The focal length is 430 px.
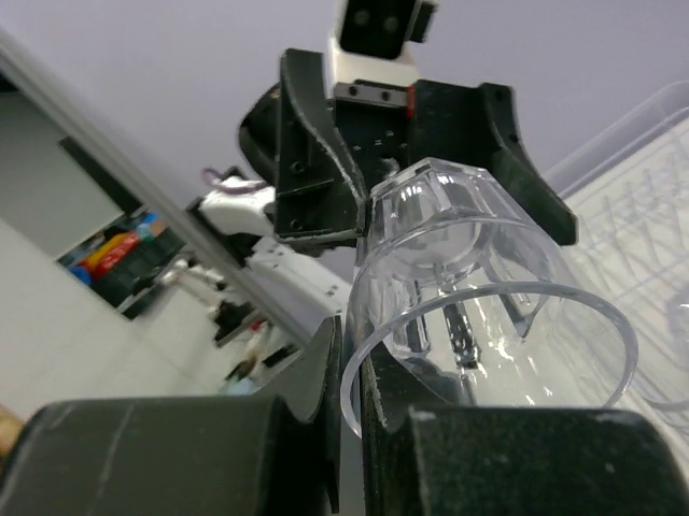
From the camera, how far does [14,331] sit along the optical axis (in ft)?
7.142

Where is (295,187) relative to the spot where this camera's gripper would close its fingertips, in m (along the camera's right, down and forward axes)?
(-0.027, -0.056, 0.057)

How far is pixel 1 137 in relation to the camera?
2807 millimetres

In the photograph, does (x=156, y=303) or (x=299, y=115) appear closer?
(x=299, y=115)

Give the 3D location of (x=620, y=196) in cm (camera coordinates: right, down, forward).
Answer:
(41.4, -10.6, 64.9)

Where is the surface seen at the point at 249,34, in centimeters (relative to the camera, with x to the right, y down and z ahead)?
(-16.4, -36.2, 66.1)

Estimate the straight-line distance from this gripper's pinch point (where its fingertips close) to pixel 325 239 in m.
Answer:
0.050

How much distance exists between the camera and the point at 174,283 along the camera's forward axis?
4.854 ft

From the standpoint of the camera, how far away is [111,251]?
9.468ft

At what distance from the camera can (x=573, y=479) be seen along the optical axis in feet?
0.098

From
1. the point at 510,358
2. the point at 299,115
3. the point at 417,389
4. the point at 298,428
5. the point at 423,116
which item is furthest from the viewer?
the point at 423,116

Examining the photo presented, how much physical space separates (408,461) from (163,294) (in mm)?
3340

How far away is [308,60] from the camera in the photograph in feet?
0.663

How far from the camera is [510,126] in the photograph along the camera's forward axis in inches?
9.16

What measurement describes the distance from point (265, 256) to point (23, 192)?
2.956m

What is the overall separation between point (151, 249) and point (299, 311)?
8.637ft

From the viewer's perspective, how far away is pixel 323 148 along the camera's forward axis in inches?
7.37

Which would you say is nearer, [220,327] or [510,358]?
[510,358]

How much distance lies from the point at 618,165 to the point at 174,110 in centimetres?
75.8

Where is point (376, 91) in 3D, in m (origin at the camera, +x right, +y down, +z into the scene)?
(0.013, -0.099, 0.243)

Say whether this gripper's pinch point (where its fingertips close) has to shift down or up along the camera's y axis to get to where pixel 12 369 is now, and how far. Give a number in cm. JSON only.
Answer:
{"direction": "down", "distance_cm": 50.1}

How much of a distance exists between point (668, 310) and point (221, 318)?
144.2cm

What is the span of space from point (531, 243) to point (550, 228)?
0.071 metres

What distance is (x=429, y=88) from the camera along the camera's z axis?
0.788 ft

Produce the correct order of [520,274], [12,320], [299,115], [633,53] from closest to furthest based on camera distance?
1. [520,274]
2. [299,115]
3. [633,53]
4. [12,320]

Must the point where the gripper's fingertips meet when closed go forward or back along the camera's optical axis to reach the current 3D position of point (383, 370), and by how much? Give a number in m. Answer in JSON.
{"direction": "back", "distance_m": 0.050}

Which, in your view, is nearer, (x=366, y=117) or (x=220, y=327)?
(x=366, y=117)
